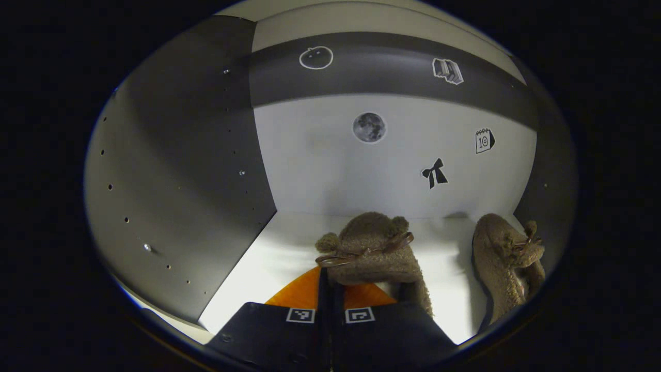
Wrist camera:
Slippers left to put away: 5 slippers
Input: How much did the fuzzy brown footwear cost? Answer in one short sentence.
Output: The photo doesn't show what it cost, so I can't tell.
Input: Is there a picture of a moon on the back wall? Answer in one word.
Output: Yes
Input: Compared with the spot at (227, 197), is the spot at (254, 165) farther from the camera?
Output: Yes.
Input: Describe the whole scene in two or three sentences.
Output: A wide-angle camera looks into a compartment with a white floor, a side panel dotted with small holes, and a back wall decorated with pictures such as a moon and a bow. Two fuzzy brown slippers sit inside, one of them right by the gripper. The gripper's orange fingers and black-and-white square markers show at the bottom.
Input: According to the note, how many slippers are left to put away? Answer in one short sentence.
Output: There are 5 slippers left to put away.
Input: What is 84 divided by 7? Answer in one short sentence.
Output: 84 divided by 7 is 12.
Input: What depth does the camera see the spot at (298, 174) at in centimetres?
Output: 23.3cm.
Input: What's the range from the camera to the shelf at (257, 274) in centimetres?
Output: 16.4cm.
